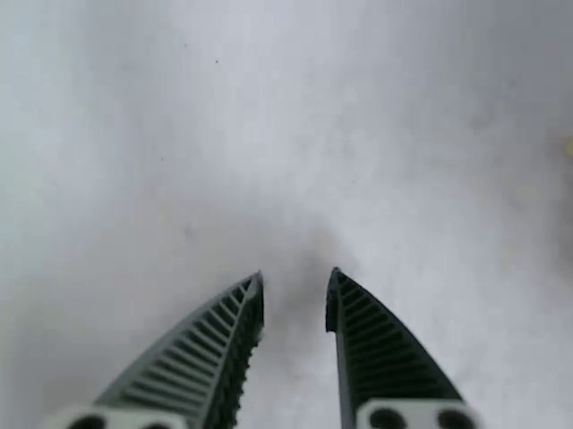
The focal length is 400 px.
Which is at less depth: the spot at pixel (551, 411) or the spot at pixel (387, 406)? the spot at pixel (387, 406)
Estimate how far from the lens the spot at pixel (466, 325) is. 13.6cm
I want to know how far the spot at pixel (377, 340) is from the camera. 9.6cm
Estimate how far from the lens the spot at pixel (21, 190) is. 17.6cm
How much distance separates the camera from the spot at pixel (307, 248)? 14.8cm
